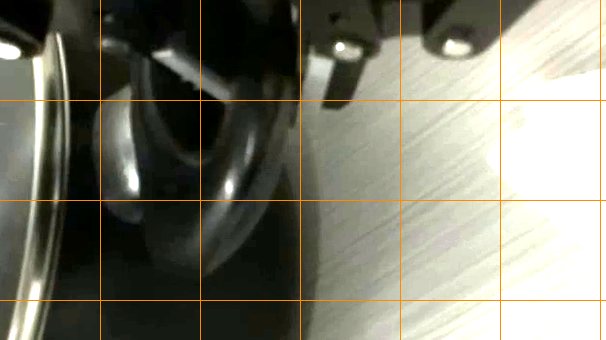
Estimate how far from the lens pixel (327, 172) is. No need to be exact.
Approx. 0.27 m
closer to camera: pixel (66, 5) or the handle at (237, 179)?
Pixel (66, 5)
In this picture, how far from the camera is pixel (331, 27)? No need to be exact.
Approx. 0.12 m
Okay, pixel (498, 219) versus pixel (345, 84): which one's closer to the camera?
Pixel (345, 84)
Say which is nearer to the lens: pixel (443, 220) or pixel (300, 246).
Pixel (443, 220)
